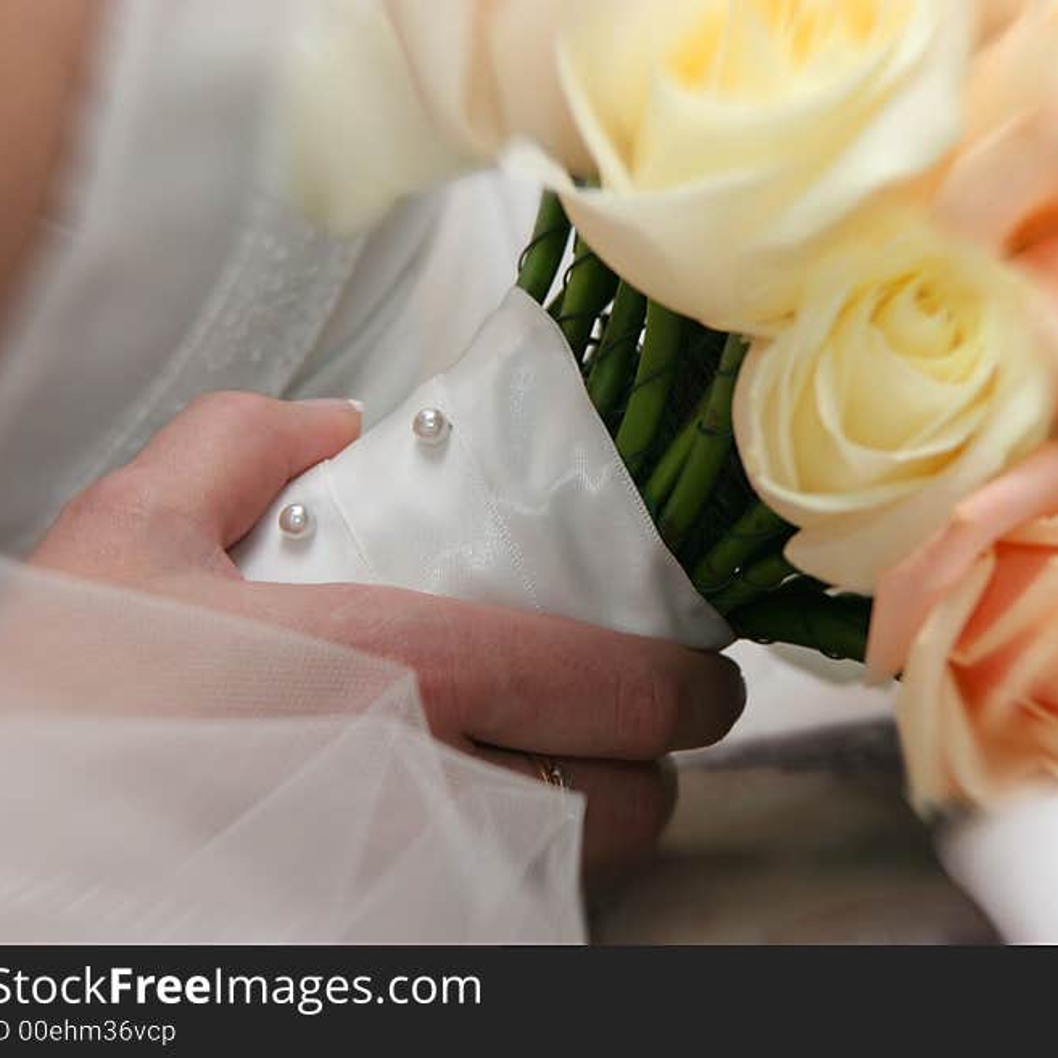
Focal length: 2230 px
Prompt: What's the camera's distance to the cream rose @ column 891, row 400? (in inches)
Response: 14.1

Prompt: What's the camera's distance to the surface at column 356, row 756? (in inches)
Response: 14.6

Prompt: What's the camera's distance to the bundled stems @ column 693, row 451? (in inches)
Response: 16.2

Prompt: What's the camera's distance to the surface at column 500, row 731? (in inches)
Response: 16.4

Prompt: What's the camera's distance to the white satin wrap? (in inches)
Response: 16.6

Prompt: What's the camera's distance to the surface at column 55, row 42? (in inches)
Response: 17.7

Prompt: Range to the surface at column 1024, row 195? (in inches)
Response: 14.0

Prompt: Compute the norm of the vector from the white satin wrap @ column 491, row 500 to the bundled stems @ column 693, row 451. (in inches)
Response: 1.6

